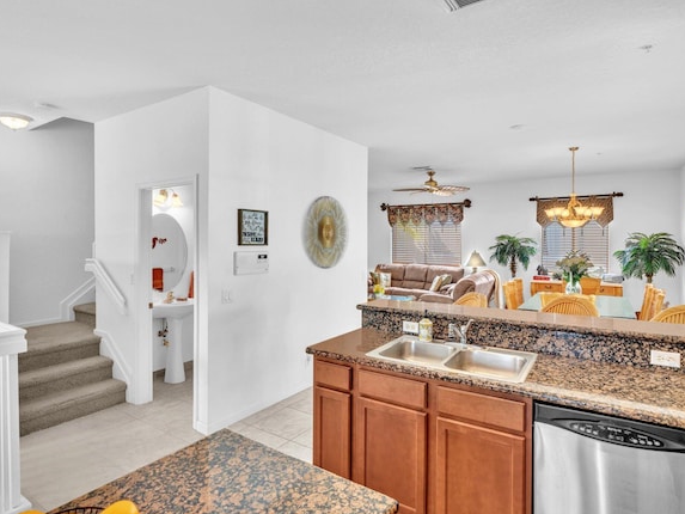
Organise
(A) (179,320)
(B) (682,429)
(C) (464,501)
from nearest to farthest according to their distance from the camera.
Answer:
1. (B) (682,429)
2. (C) (464,501)
3. (A) (179,320)

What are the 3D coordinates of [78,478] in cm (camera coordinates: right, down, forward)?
(-166, 139, 277)

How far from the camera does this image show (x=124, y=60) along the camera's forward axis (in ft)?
8.80

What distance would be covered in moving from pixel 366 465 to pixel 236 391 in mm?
1594

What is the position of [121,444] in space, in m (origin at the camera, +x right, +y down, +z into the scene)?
(-1.61, 1.36, 3.20)

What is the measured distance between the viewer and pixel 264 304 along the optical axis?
3688 mm

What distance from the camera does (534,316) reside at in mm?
2472

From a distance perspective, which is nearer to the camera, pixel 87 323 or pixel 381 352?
pixel 381 352

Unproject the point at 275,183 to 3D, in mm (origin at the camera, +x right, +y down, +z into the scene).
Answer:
(-584, -648, 3751)

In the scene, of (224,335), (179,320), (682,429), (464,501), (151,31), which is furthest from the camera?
(179,320)

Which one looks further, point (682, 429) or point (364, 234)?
point (364, 234)

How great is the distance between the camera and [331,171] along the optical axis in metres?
4.51

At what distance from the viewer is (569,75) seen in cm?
288

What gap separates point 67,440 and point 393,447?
2599 mm

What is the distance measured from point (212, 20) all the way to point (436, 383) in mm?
2138

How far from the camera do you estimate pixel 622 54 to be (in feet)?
8.33

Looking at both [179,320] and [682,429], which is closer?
[682,429]

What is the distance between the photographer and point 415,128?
14.2ft

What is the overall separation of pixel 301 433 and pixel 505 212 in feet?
22.3

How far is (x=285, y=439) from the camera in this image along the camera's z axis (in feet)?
10.5

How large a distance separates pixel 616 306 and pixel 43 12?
15.6 feet

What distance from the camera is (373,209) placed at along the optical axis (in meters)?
10.2

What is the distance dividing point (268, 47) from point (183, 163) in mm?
1254
